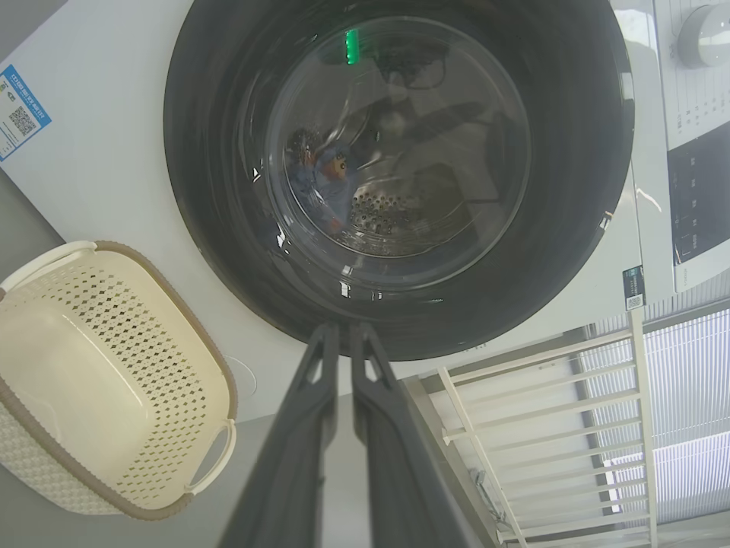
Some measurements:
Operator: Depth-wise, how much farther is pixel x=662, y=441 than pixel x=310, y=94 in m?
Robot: about 1.31 metres
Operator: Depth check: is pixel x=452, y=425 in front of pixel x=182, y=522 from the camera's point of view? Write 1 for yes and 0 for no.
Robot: 0
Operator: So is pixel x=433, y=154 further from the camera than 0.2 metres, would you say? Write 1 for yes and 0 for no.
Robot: 1
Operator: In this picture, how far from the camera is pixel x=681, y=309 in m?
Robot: about 1.45 metres
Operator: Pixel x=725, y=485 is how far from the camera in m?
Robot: about 1.81 metres
